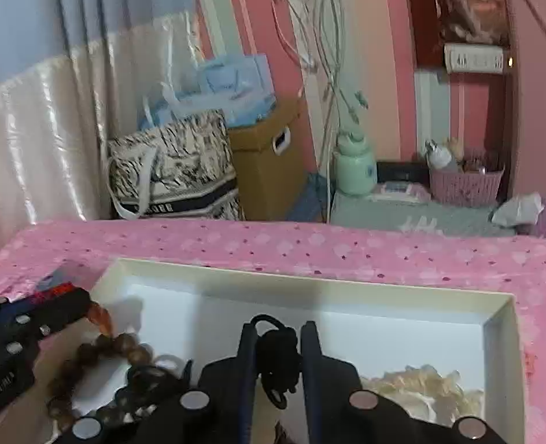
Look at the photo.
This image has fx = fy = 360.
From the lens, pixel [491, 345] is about 0.195 m away.
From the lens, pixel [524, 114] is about 0.597 m away.
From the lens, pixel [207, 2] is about 0.826 m away.
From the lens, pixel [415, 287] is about 0.221 m away.
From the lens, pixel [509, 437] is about 0.132 m away.
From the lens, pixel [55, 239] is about 0.439 m away.
